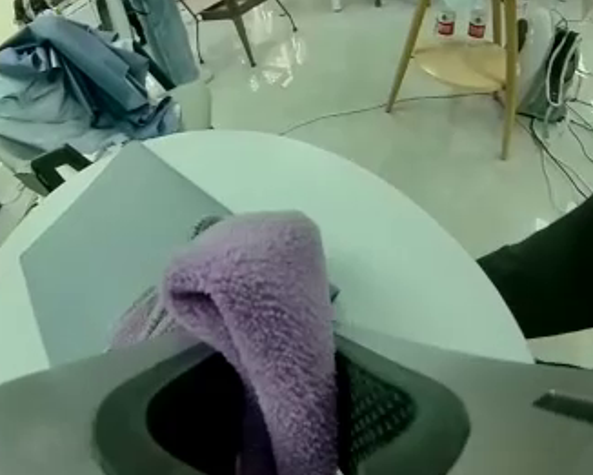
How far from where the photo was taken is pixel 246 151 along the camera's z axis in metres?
0.193

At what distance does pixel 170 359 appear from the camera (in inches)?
2.79

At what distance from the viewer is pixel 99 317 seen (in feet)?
0.460

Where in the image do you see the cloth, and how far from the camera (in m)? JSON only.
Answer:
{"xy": [275, 361], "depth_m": 0.069}

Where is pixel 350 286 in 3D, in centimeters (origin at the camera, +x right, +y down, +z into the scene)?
(2.6, 2.4, 13.6)

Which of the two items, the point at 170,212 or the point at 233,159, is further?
the point at 233,159

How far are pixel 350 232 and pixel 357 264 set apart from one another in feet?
0.062

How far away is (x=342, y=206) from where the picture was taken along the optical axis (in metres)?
0.156

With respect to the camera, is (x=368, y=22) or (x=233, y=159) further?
(x=368, y=22)

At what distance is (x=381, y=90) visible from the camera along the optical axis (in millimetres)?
1166

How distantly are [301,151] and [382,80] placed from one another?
130.6cm

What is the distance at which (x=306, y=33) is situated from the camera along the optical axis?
1.602 meters

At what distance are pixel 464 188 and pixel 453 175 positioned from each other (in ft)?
0.201

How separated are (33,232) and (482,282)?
0.369m

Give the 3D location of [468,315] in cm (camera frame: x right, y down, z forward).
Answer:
(7.8, 3.8, 11.8)

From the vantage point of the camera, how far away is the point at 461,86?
2.332 feet

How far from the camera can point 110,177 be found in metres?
0.196

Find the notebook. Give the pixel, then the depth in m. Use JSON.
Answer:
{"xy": [110, 252], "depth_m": 0.160}

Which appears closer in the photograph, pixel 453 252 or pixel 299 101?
pixel 453 252
